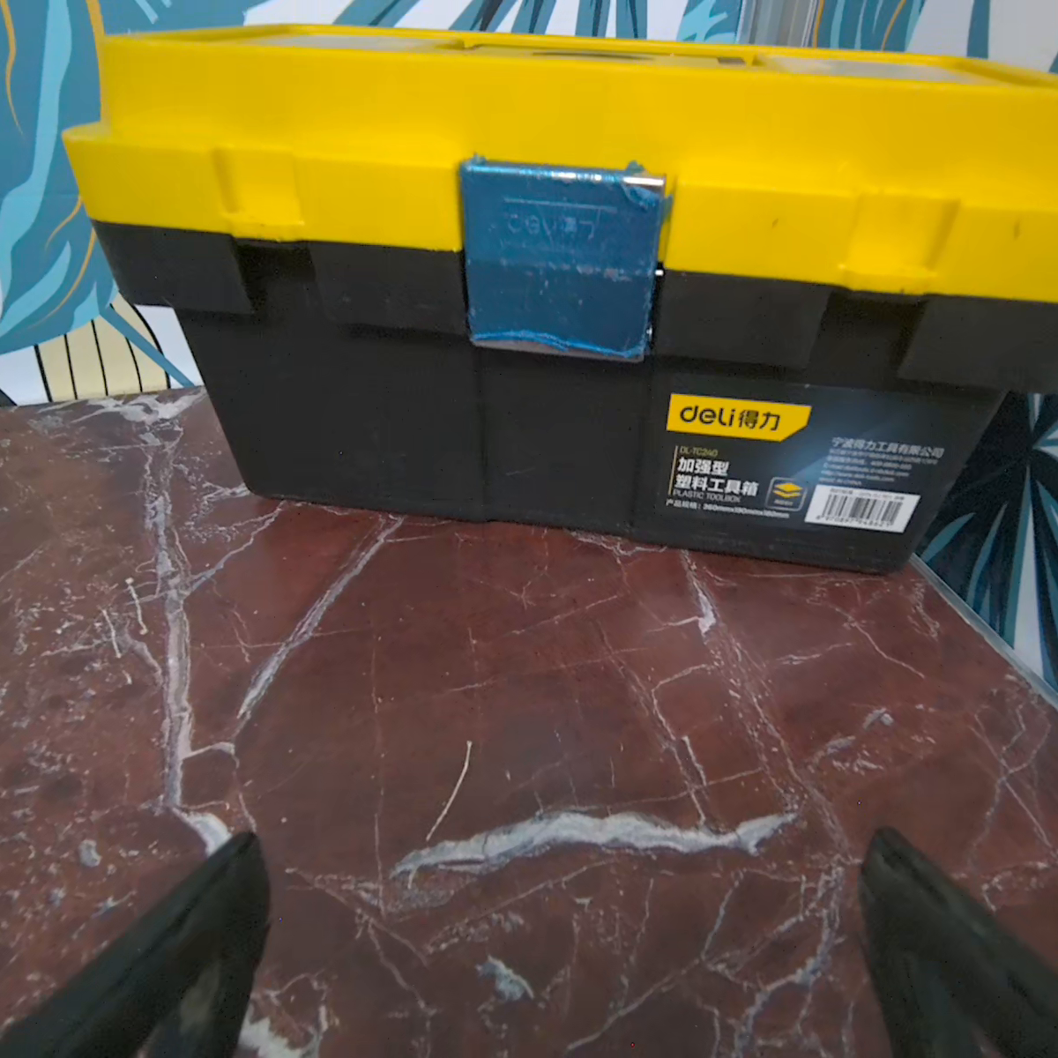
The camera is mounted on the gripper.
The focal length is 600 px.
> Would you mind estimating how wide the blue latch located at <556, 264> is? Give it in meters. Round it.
0.06 meters
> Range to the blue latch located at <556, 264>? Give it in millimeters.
201 millimeters
